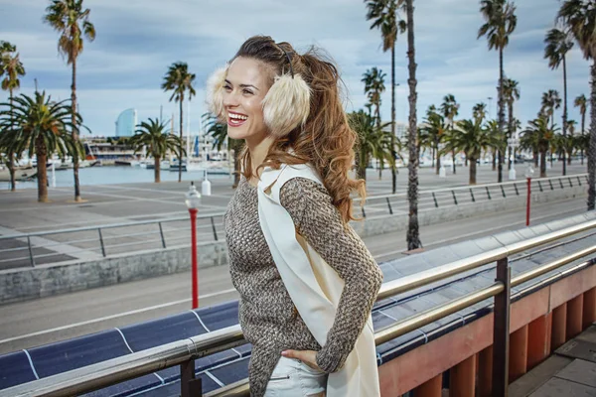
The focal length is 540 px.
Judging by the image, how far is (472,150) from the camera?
41.1 metres

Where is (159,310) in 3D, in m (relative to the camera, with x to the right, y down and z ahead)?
(-2.86, 2.31, 11.12)

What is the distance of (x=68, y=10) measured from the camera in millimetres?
30734

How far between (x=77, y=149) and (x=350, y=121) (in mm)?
32311

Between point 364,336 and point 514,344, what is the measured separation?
260 centimetres

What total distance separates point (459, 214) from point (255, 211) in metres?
23.7

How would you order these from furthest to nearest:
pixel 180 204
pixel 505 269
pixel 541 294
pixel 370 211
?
pixel 180 204
pixel 370 211
pixel 541 294
pixel 505 269

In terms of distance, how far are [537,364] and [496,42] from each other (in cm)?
4386

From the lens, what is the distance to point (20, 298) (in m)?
12.1

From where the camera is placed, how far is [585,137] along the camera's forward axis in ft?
227

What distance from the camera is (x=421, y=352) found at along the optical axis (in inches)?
112

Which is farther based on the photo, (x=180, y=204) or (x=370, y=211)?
(x=180, y=204)

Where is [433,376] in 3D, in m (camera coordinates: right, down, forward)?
(0.74, 0.98, 2.95)

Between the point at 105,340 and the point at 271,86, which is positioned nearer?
the point at 271,86

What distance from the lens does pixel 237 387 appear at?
5.97 ft

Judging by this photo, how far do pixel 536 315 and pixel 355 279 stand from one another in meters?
2.87

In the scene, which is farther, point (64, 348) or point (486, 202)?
point (486, 202)

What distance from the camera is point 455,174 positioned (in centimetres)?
6600

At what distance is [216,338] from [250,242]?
1.16ft

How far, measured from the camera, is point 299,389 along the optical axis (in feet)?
5.46

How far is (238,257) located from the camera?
5.49ft

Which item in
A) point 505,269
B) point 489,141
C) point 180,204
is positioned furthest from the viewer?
point 489,141

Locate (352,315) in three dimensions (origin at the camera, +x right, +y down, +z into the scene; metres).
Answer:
(0.15, 0.33, 1.53)
